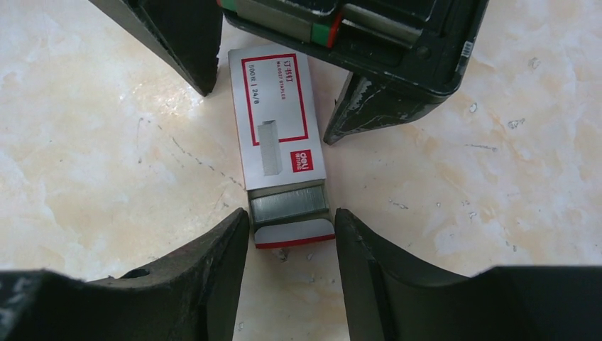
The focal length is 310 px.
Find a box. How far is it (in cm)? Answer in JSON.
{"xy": [277, 123], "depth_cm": 14.6}
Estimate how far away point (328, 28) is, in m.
0.066
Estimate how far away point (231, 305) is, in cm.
10.9
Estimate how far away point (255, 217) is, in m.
0.141
